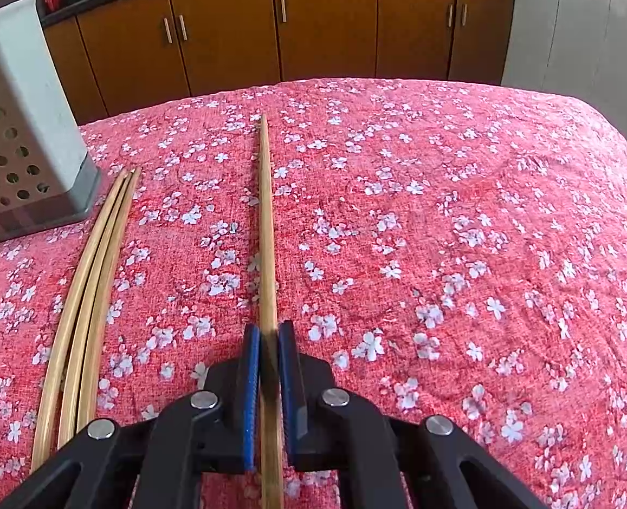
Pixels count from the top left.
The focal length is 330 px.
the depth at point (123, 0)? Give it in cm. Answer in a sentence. It's about 79.2 centimetres away.
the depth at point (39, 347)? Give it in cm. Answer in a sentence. It's about 11.4 centimetres away.
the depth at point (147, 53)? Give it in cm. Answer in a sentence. It's about 98.6 centimetres away.
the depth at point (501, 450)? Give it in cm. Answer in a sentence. It's about 9.5 centimetres away.
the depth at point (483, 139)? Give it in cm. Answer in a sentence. It's about 23.6 centimetres away.
